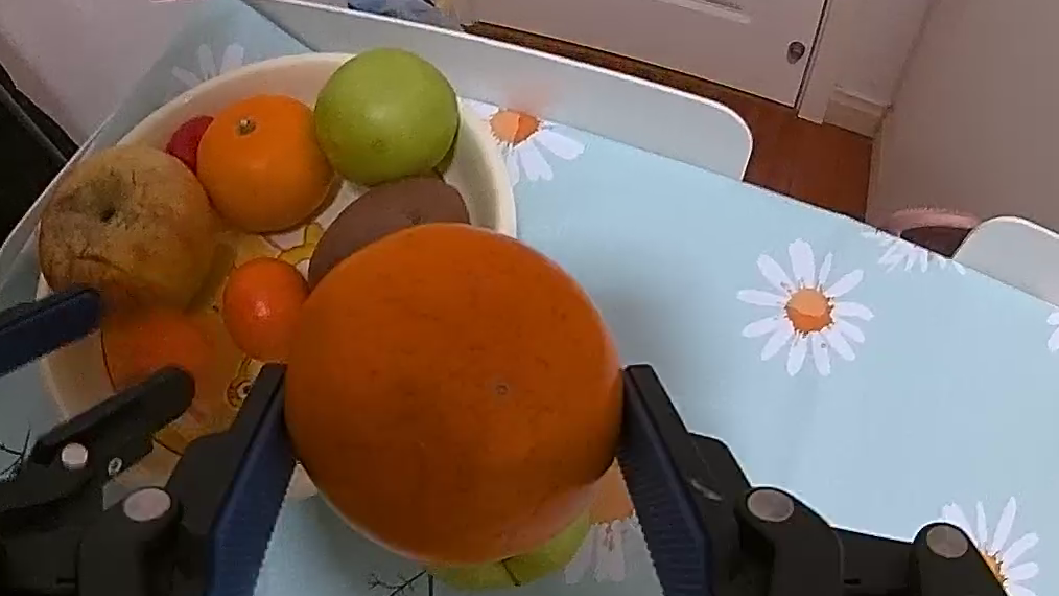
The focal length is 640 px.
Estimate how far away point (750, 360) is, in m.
0.21
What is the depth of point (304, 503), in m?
0.20
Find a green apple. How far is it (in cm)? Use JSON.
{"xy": [384, 119], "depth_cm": 22.0}
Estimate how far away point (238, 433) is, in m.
0.09
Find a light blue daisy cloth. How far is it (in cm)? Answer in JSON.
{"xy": [871, 379], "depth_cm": 19.2}
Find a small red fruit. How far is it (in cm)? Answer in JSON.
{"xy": [187, 138], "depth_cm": 26.8}
